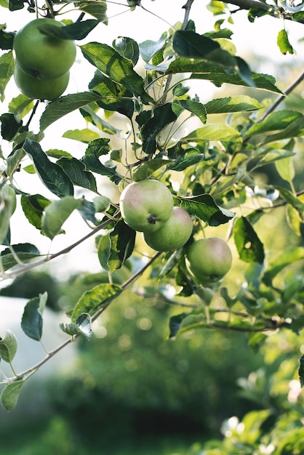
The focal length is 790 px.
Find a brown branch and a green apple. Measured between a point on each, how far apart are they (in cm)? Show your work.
Brown branch: at (78, 335), depth ~ 82.8 cm
Green apple: at (44, 50), depth ~ 71.7 cm
Offset in the image plane ~ 27.4 cm
Depth offset = 82.8 - 71.7 = 11.1 cm
Distance = sqrt(offset in the image plane**2 + depth offset**2) = sqrt(27.4**2 + 11.1**2) = 29.6 cm
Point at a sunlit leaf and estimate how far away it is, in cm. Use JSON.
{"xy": [116, 67], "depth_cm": 77.6}
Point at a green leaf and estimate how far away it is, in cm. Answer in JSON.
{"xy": [220, 74], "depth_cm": 74.2}
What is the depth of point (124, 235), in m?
0.816
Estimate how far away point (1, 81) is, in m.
0.858
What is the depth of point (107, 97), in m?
0.802
